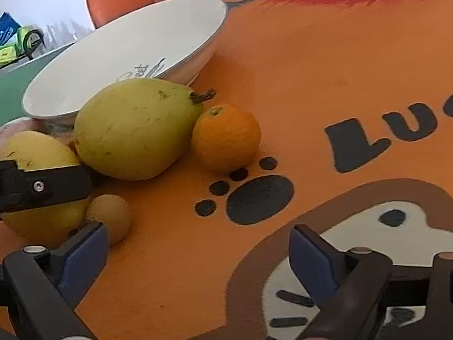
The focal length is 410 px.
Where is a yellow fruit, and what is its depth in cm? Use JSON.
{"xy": [132, 130], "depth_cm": 22.1}
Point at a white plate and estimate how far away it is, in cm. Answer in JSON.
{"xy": [165, 39], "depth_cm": 40.2}
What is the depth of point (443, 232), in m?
0.148
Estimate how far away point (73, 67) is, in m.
0.411
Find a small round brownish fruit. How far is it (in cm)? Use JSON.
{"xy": [110, 209], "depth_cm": 21.2}
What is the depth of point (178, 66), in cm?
28.2
